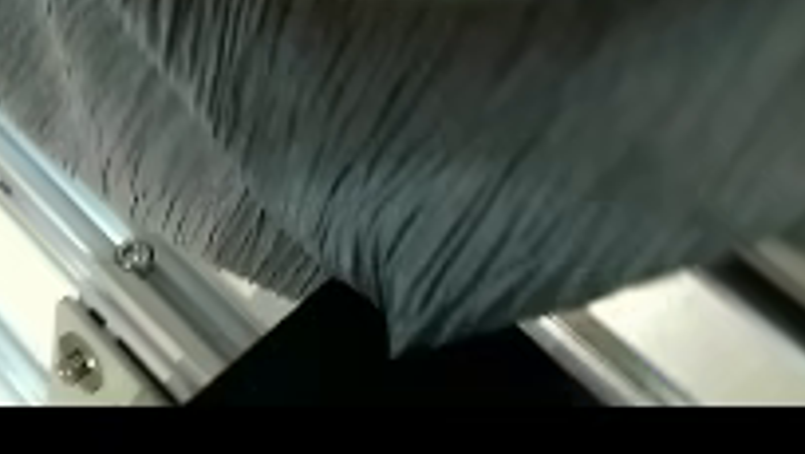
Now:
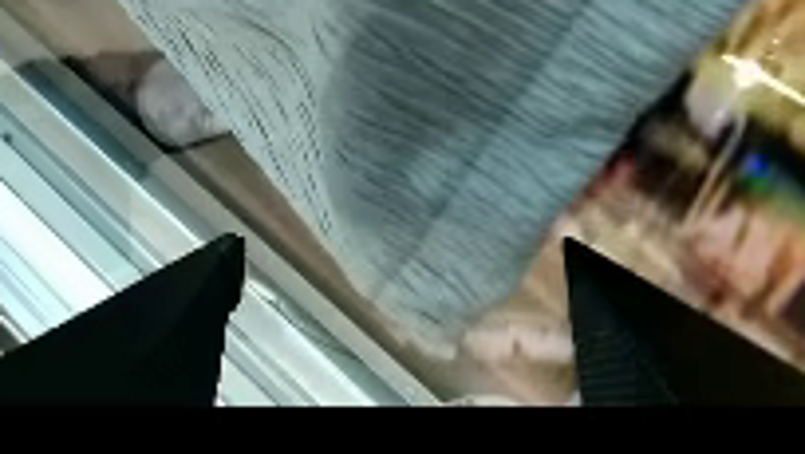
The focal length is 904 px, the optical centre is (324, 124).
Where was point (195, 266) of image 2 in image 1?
on the gripper
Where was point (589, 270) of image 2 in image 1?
on the gripper
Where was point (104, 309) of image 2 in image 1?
on the gripper
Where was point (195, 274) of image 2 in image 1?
on the gripper
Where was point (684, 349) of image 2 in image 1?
on the gripper
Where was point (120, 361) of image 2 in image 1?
on the gripper
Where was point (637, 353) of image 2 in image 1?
on the gripper
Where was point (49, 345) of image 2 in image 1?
on the gripper
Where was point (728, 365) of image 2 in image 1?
on the gripper
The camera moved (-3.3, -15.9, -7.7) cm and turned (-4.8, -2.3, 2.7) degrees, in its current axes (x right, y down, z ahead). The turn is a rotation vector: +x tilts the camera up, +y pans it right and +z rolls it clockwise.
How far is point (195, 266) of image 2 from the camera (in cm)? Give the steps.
Match in image 1: it moves with the camera, so can't triangulate
Depth by eye ≈ 14.8 cm
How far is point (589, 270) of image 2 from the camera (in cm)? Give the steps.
Match in image 1: it moves with the camera, so can't triangulate
Depth by eye ≈ 14.8 cm
